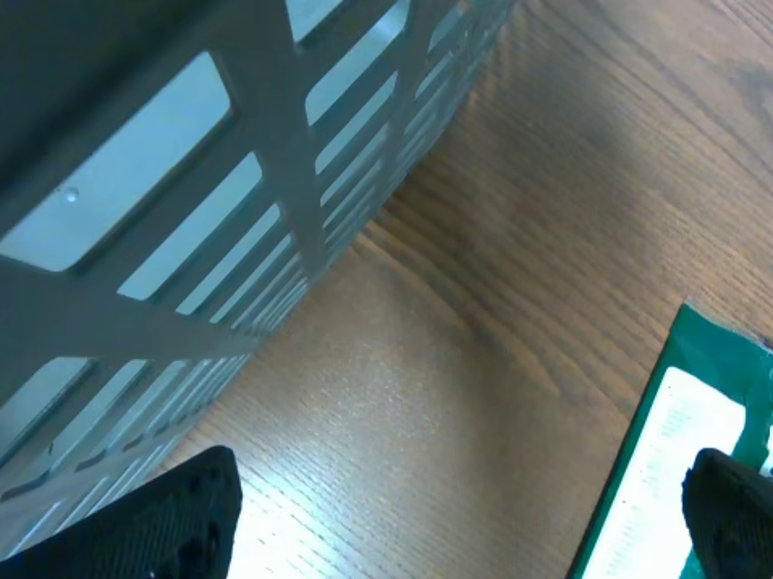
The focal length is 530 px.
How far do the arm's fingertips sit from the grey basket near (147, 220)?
~0.065 m.
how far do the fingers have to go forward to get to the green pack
~0.174 m.
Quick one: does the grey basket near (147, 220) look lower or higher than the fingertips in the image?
Higher.
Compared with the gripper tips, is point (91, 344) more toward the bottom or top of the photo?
Top.
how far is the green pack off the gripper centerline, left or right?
Right 0.161 m.
